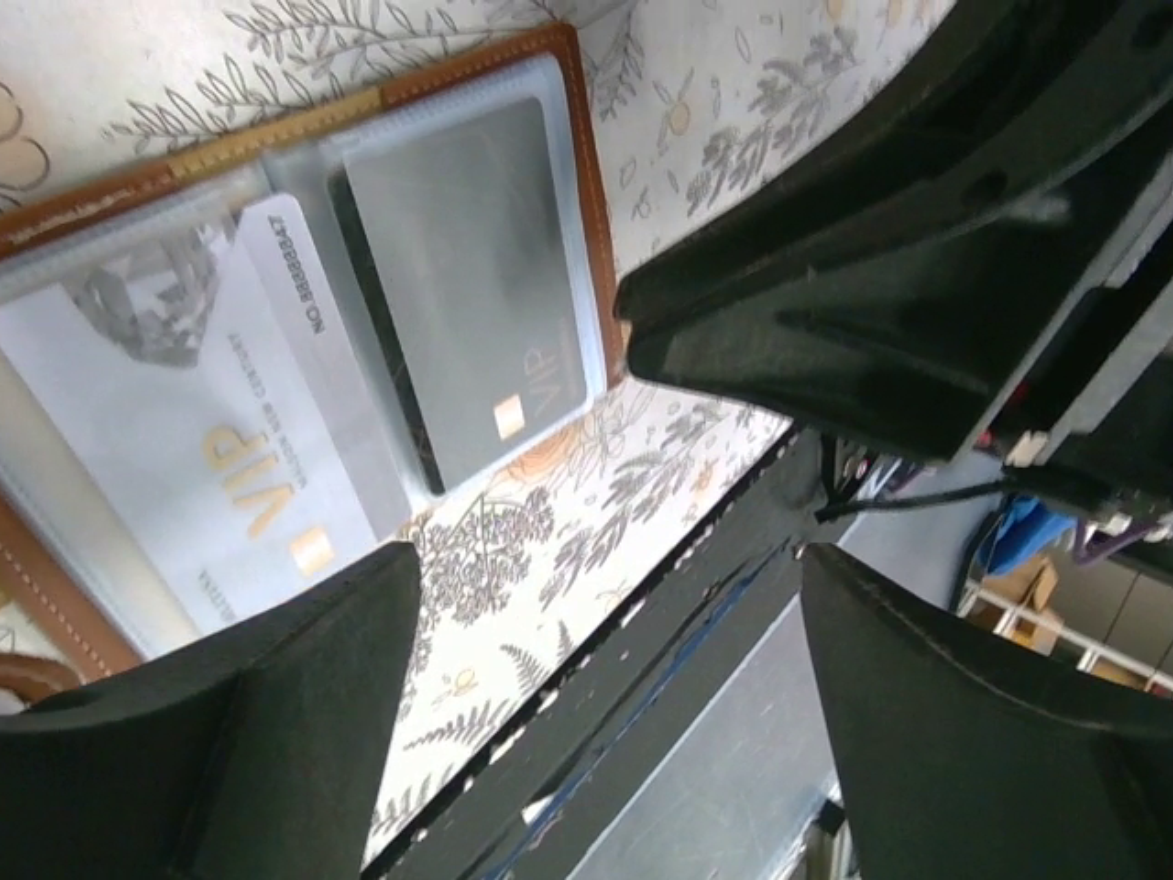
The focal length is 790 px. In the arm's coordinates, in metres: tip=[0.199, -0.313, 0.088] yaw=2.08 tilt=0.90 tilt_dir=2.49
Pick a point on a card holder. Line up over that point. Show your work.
Card holder: at (121, 352)
Spot straight below the gripper: (402, 430)
Gap right in the image: about -0.050 m
Gap up in the image: about 0.038 m
Image right, in the arm's axes = (cos(yaw), sin(yaw)) = (cos(2.08), sin(2.08)) = (-0.487, 0.873)
Image up, in the arm's axes = (-sin(yaw), cos(yaw)) = (-0.873, -0.487)
Move = gap right * image right + gap up * image up = -0.050 * (-0.487, 0.873) + 0.038 * (-0.873, -0.487) = (-0.009, -0.062) m
Target = tip + move = (0.199, -0.313) + (-0.009, -0.062) = (0.190, -0.375) m
Length of the move = sqrt((-0.009)^2 + (-0.062)^2) = 0.063 m
Lined up before moving (within 0.02 m)? 0.063 >= 0.02, so no
